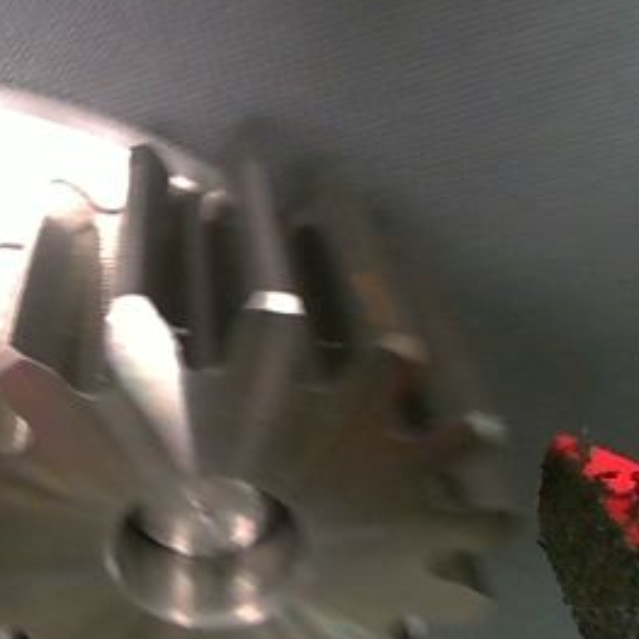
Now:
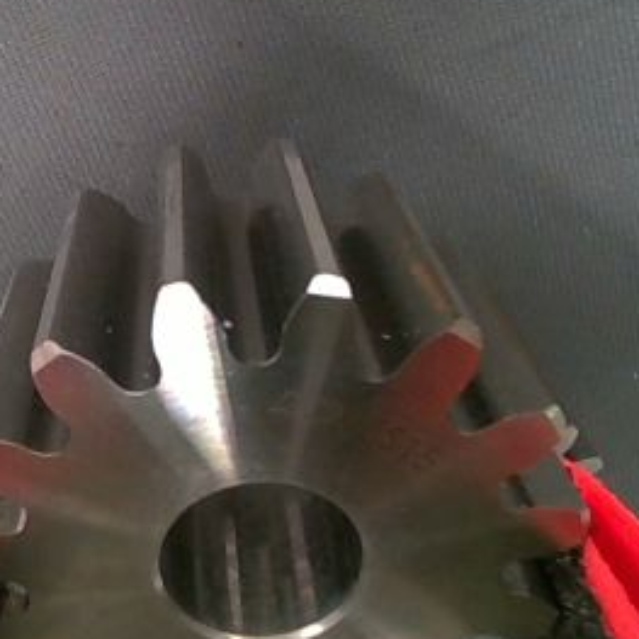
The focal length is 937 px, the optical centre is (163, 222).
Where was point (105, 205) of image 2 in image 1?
moved
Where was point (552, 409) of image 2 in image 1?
on the gripper
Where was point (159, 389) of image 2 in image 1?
moved
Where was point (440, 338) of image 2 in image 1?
on the gripper
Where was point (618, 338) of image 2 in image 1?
out of view
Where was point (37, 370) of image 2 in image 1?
on the gripper
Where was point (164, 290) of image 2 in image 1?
moved
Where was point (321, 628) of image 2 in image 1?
moved
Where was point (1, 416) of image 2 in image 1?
on the gripper
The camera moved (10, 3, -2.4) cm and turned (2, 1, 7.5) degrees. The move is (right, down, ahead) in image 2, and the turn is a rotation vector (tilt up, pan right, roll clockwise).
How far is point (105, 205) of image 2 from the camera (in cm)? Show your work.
Match in image 1: it moved, so can't triangulate
Depth ≈ 9.0 cm
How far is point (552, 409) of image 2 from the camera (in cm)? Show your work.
Match in image 1: it moves with the camera, so can't triangulate
Depth ≈ 6.8 cm
